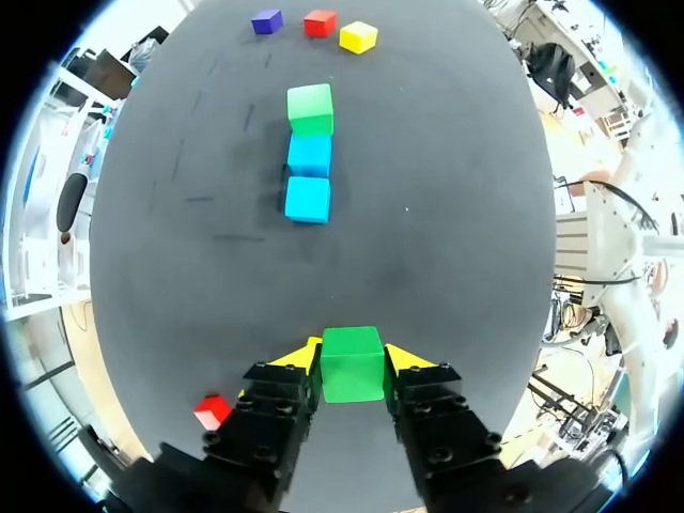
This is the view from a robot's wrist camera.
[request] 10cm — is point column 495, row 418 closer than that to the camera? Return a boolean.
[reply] false
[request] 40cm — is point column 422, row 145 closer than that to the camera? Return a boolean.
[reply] true
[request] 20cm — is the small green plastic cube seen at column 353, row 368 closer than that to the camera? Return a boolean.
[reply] true
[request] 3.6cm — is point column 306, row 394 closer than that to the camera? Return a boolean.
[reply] false
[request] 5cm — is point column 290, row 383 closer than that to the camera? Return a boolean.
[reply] false
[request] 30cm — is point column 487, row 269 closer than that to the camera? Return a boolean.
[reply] true
